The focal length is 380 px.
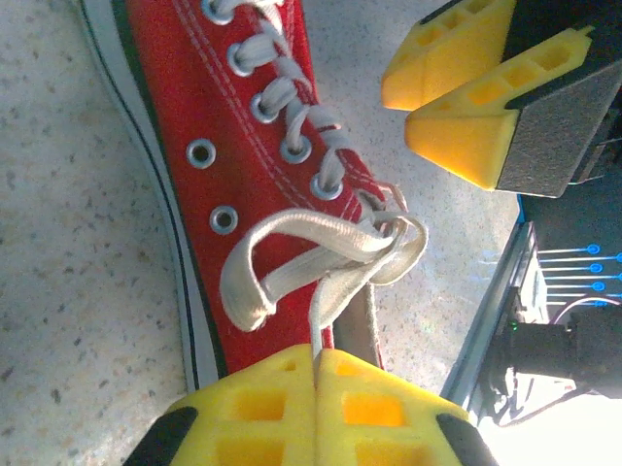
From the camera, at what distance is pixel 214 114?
10.8cm

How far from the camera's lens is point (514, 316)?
1.655 feet

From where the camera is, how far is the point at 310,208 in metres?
0.11

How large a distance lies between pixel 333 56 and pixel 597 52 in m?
0.15

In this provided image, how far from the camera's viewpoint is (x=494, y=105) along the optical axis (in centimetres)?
12.7

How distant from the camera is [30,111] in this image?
4.27 inches

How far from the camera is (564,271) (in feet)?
2.26

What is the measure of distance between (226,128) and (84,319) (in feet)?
0.24

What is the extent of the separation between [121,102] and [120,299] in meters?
0.06

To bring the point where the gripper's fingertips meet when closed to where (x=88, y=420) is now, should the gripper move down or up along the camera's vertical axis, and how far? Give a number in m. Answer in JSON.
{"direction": "down", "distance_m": 0.023}

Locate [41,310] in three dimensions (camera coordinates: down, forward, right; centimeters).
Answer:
(2.2, 10.6, -7.6)

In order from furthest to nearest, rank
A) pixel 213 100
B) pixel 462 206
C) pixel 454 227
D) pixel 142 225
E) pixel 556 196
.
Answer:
1. pixel 462 206
2. pixel 454 227
3. pixel 556 196
4. pixel 142 225
5. pixel 213 100

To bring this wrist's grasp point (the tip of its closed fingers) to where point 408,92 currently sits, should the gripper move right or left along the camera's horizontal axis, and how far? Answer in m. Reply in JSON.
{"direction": "right", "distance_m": 0.043}

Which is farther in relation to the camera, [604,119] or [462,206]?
[462,206]

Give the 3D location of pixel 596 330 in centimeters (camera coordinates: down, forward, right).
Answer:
(10.2, 38.7, 29.5)

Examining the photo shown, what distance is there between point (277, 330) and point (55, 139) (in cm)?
8.8

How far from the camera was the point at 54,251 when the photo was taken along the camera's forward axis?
0.361 ft

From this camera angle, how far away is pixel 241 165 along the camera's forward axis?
11.0 centimetres

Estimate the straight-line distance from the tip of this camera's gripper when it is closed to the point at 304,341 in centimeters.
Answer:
1.7

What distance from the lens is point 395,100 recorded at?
0.17 m

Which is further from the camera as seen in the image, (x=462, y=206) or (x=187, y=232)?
(x=462, y=206)

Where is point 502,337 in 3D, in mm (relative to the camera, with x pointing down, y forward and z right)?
(126, 449, 230)

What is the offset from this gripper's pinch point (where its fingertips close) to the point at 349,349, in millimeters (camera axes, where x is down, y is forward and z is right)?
(7, 39, 12)

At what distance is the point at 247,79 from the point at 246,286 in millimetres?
69

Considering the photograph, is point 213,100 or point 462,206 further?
point 462,206

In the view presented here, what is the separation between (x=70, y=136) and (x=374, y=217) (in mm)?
98

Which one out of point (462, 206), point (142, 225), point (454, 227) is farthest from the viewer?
point (462, 206)
